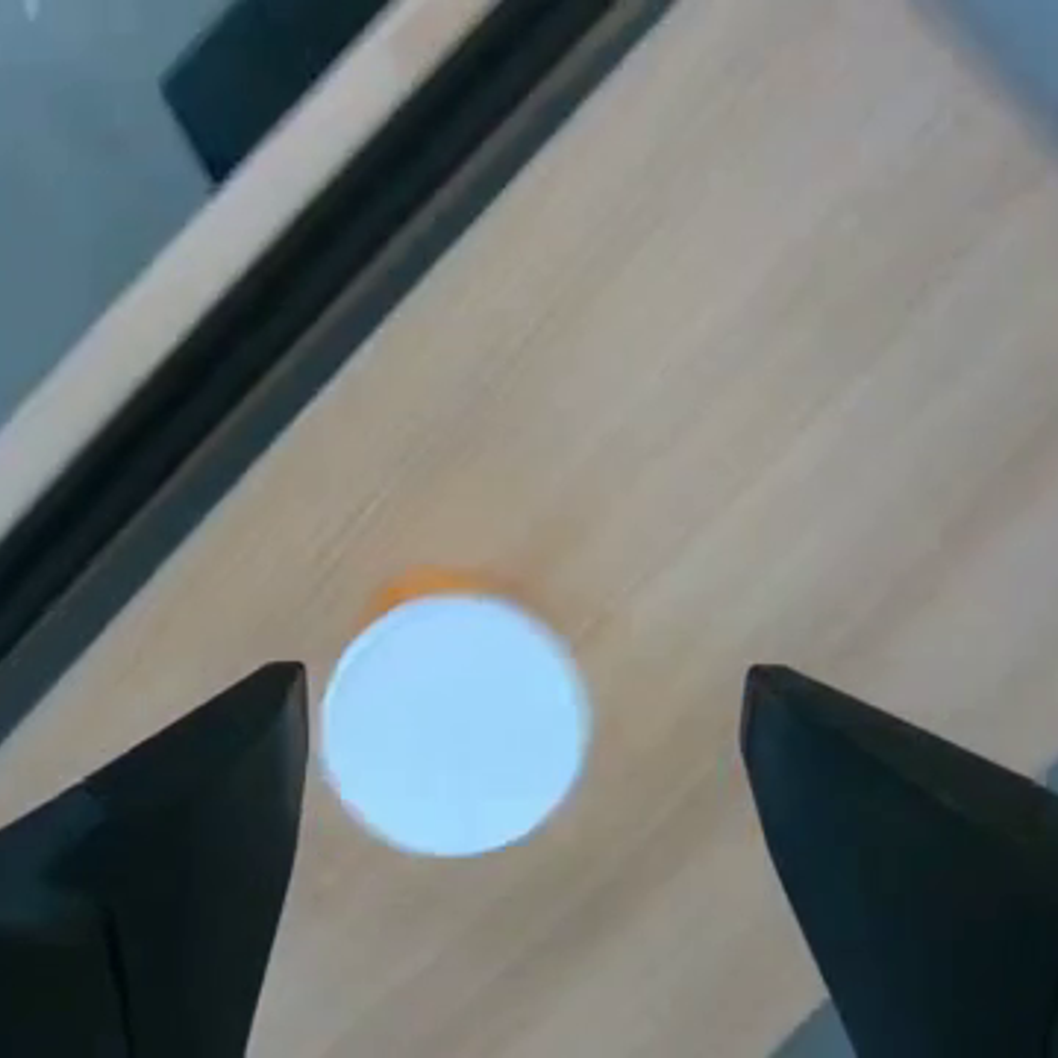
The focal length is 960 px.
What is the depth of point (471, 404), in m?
0.223
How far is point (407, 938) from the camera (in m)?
0.235
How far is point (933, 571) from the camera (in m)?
0.233
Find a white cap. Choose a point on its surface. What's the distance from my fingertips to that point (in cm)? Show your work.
Where the fingertips would meet: pixel (531, 704), depth ≈ 11.0 cm
White cap: pixel (456, 715), depth ≈ 16.3 cm
Ahead = object depth − fingertip depth = 16.3 − 11.0 = 5.3 cm
Right of the fingertips ≈ -0.8 cm
Down from the fingertips ≈ 1.1 cm
Distance = √(ahead² + right² + down²) = √(5.3² + (-0.8)² + 1.1²) = 5.5 cm
